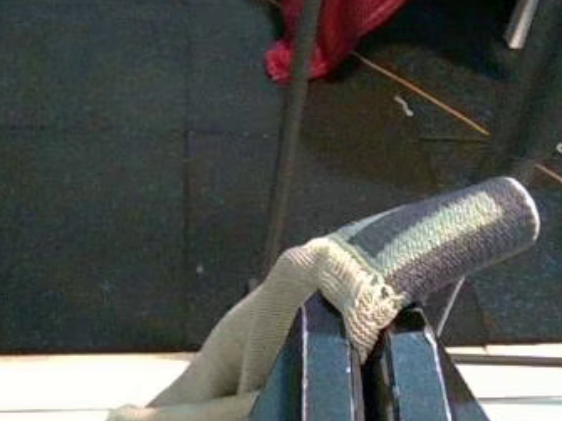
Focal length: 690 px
- greater camera distance (the point at (79, 405), the point at (514, 247)): point at (79, 405)
- greater camera distance (the point at (118, 336), the point at (482, 195)): point at (118, 336)
- greater camera distance (the point at (81, 351), the point at (329, 331)): point at (81, 351)
- the point at (81, 351) distance from the point at (118, 336) (millimeters): 52
- distance camera to the point at (62, 334) (millimeters): 925
- Euclidean the point at (79, 405)–the point at (514, 247) (millimeters): 859
